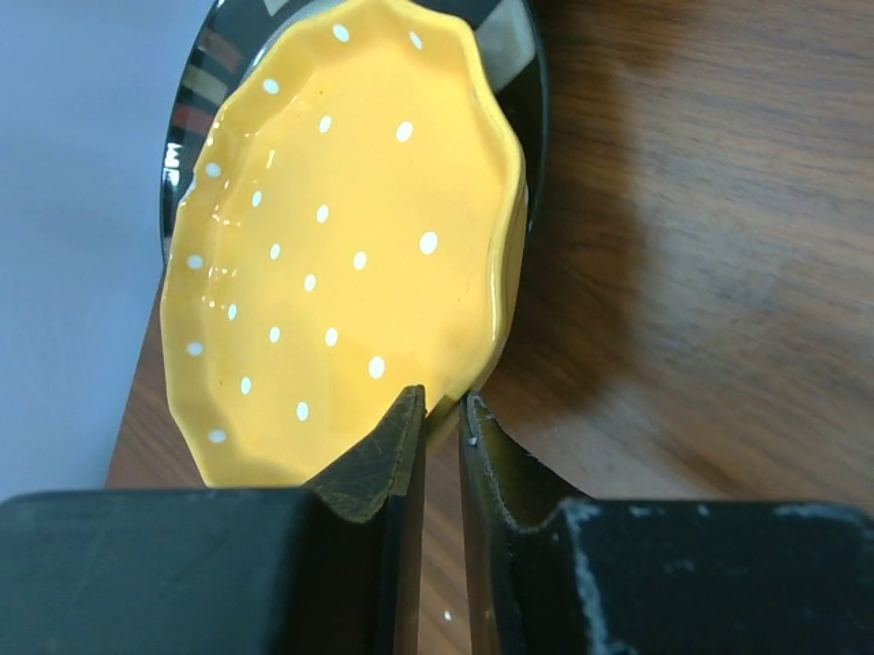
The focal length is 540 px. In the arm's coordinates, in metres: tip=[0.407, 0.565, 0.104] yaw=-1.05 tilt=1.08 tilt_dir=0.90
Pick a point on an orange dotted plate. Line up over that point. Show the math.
Orange dotted plate: at (344, 265)
Going straight down, the gripper lands at: (560, 395)
Gap right in the image ≈ -0.050 m
Gap up in the image ≈ 0.046 m
Image right, in the arm's axes = (cos(yaw), sin(yaw)) = (cos(-1.05), sin(-1.05)) = (0.498, -0.867)
Image up, in the arm's axes = (-sin(yaw), cos(yaw)) = (0.867, 0.498)
Move = gap right × image right + gap up × image up = -0.050 × (0.498, -0.867) + 0.046 × (0.867, 0.498) = (0.015, 0.066) m
Target = tip + move = (0.407, 0.565) + (0.015, 0.066) = (0.422, 0.631) m
Length of the move = √(0.015² + 0.066²) = 0.068 m
Already lined up (within 0.02 m)? 0.068 ≥ 0.02, so no
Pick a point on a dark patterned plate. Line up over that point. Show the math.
Dark patterned plate: at (241, 27)
Going straight down, the gripper lands at: (560, 395)
Gap right in the image ≈ -0.135 m
Gap up in the image ≈ 0.175 m
Image right, in the arm's axes = (cos(yaw), sin(yaw)) = (cos(-1.05), sin(-1.05)) = (0.498, -0.867)
Image up, in the arm's axes = (-sin(yaw), cos(yaw)) = (0.867, 0.498)
Move = gap right × image right + gap up × image up = -0.135 × (0.498, -0.867) + 0.175 × (0.867, 0.498) = (0.084, 0.204) m
Target = tip + move = (0.407, 0.565) + (0.084, 0.204) = (0.491, 0.769) m
Length of the move = √(0.084² + 0.204²) = 0.221 m
Already lined up (within 0.02 m)? 0.221 ≥ 0.02, so no
